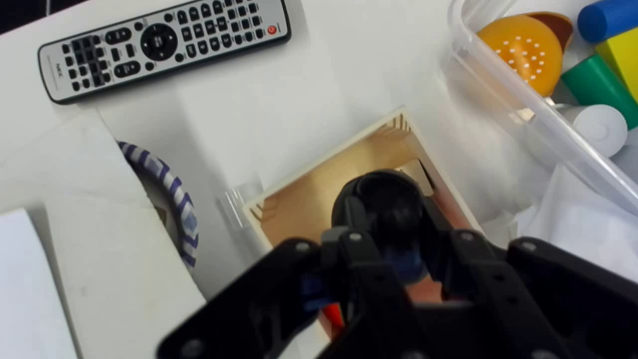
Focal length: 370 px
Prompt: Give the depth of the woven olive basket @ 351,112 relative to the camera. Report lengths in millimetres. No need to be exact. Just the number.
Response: Woven olive basket not visible

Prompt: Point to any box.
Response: 309,199

